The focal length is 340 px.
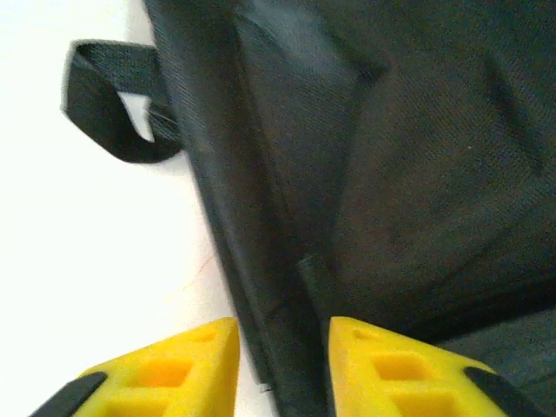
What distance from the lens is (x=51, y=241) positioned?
0.185m

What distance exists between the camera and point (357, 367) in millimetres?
65

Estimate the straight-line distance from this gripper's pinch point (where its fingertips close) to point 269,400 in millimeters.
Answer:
123

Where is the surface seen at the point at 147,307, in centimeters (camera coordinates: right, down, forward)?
(-7.3, 5.6, 18.9)

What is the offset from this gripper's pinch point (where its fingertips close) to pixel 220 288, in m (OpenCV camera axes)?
(-0.035, 0.012, 0.099)

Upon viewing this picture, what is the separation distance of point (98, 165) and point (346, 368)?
0.173 meters

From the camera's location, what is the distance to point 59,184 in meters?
0.185

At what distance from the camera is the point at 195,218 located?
19.2cm

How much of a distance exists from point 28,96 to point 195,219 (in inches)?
4.42

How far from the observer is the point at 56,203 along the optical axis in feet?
0.607

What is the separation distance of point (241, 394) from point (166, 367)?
0.140 m

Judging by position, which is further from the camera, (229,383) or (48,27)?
(48,27)

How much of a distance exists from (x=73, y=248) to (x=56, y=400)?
149 mm

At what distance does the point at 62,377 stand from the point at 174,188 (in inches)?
4.70

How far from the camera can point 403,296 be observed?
158mm

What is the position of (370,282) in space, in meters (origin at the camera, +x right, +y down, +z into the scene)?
(0.043, 0.035, 0.159)

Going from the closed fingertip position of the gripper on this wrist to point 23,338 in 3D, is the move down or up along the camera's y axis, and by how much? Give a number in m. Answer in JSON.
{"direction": "down", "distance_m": 0.036}

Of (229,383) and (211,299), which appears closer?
(229,383)

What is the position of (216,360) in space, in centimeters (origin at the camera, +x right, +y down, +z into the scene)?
(-1.2, 3.1, 6.8)

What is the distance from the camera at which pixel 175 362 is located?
0.237 feet

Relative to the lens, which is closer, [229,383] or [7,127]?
[229,383]

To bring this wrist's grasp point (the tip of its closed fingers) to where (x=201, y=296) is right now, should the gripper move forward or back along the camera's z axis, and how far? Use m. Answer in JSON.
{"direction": "forward", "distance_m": 0.098}

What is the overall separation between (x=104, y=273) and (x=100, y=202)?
3.9 cm

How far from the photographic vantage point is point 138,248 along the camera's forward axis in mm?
189

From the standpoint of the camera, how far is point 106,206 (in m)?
0.187
